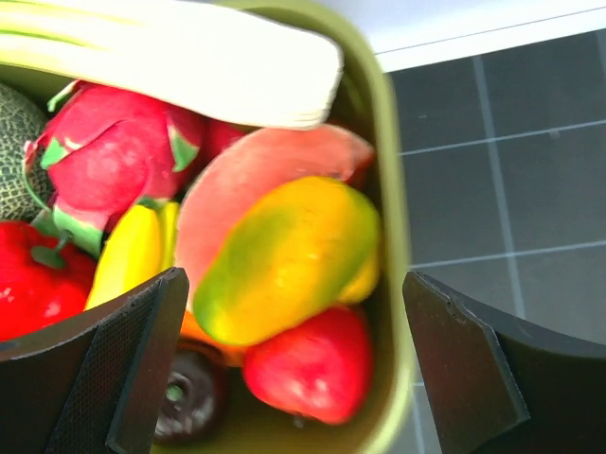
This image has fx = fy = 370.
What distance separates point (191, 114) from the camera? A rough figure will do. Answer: ~23 cm
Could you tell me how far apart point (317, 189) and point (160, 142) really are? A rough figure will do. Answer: ~10 cm
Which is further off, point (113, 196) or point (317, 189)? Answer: Point (113, 196)
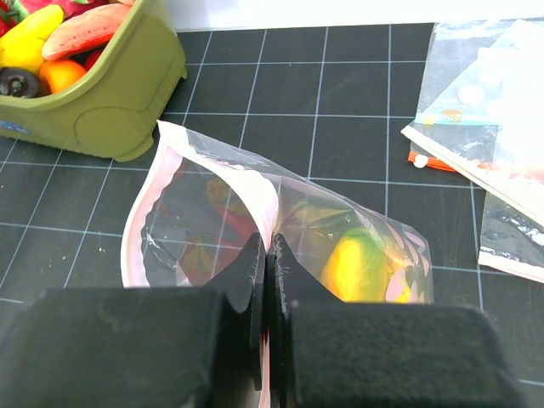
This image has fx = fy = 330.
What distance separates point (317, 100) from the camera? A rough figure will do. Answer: ~51 cm
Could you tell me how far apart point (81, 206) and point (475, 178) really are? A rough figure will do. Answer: ~55 cm
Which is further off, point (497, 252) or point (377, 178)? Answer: Point (377, 178)
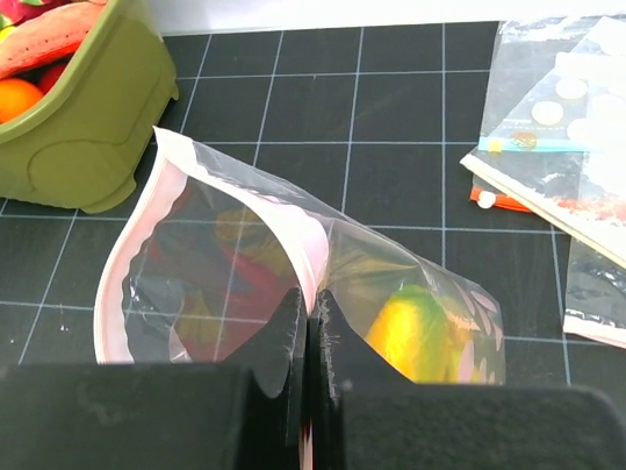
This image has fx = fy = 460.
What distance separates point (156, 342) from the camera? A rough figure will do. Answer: ~19 cm
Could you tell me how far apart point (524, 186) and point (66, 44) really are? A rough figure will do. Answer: ~48 cm
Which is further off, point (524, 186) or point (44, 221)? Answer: Point (44, 221)
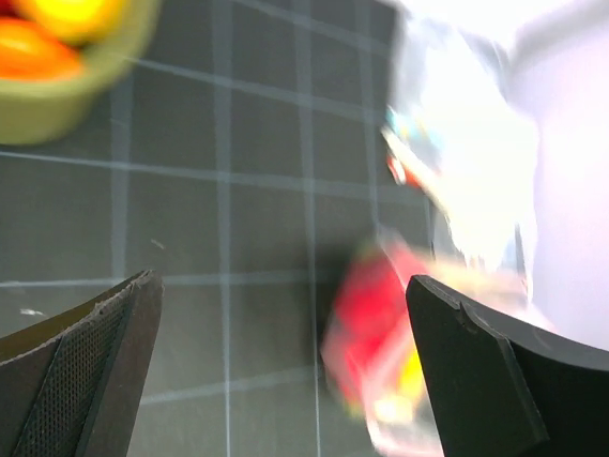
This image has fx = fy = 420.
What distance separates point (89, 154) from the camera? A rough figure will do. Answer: ~37 cm
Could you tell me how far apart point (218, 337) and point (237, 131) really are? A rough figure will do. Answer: ~22 cm
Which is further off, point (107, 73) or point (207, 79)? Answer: Point (207, 79)
